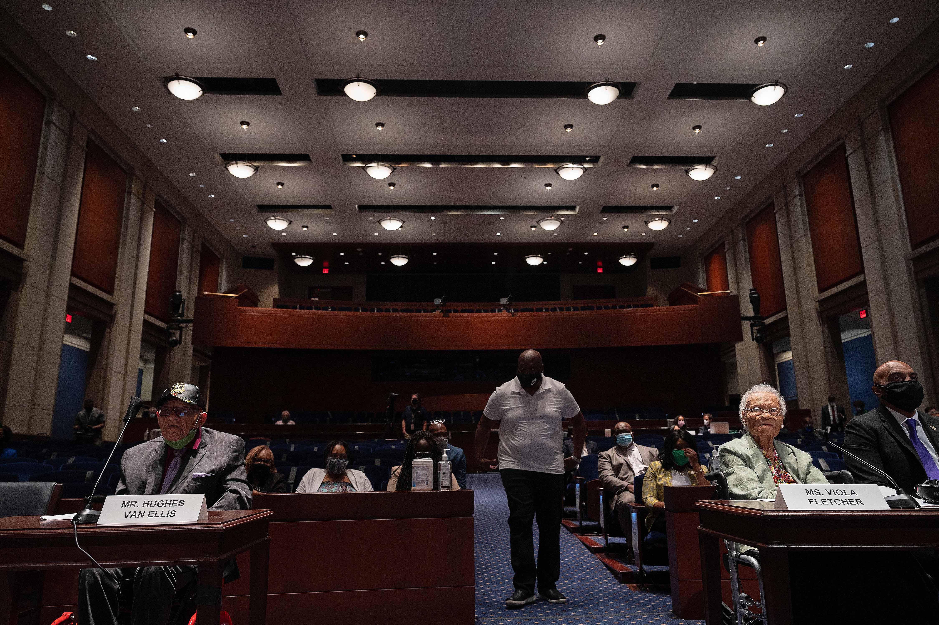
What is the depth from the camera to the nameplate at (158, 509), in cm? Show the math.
Opposite edges: (100, 511), (207, 508)
True size parallel to the image plane ≈ 32.1 cm
Size in the image = √((207 − 100)² + (511 − 508)²) = 107 px
Focal length ≈ 600 px
Depth = focal length × true size ÷ size in the image = 600 × 32.1 ÷ 107 = 180.0 cm
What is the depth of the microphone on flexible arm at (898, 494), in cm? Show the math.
Opposite edges: (827, 439), (905, 508)
True size parallel to the image plane ≈ 32.6 cm
Size in the image = √((905 − 827)² + (508 − 439)²) = 104 px
Depth = focal length × true size ÷ size in the image = 600 × 32.6 ÷ 104 = 188.1 cm
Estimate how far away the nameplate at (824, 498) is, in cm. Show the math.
Opposite edges: (776, 496), (884, 497)
True size parallel to the image plane ≈ 33.4 cm
Size in the image = √((884 − 776)² + (497 − 496)²) = 108 px
Depth = focal length × true size ÷ size in the image = 600 × 33.4 ÷ 108 = 185.6 cm
